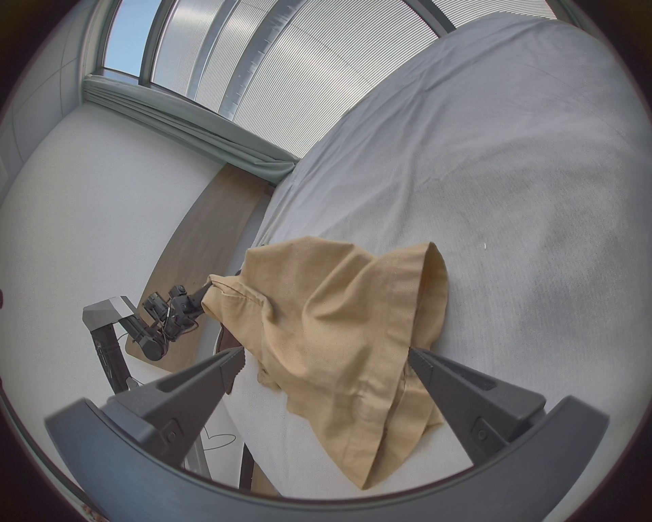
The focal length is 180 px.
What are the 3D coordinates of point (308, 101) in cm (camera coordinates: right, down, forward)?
(-10.6, -102.0, 88.4)

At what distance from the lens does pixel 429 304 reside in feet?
0.382

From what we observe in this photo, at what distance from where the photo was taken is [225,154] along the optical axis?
1085mm

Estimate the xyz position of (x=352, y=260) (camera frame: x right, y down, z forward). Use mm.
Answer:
(23, -1, 147)

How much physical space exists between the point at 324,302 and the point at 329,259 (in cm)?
4.4

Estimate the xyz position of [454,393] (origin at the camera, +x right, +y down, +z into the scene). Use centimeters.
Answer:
(5.2, 5.3, 5.0)

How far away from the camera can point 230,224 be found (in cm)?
109.9

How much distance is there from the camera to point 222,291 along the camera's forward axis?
0.294m

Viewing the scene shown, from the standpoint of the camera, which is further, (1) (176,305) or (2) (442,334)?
(1) (176,305)

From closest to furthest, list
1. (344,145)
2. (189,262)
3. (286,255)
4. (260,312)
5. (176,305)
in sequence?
(286,255), (260,312), (176,305), (344,145), (189,262)

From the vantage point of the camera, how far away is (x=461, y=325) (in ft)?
0.346

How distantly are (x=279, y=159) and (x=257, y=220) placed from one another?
1.600ft

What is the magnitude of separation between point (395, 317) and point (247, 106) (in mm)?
1440

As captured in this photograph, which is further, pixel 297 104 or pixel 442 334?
pixel 297 104

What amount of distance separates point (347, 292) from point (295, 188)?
75.9 centimetres

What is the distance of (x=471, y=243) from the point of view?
4.75 inches

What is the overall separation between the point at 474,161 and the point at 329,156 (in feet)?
1.820

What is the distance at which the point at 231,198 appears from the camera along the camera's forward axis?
115.6 cm

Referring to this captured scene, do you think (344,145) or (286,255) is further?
(344,145)

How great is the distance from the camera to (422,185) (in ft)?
0.619

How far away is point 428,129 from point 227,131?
1.331 metres

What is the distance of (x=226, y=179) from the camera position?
45.97 inches

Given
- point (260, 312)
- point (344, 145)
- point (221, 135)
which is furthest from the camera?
point (221, 135)
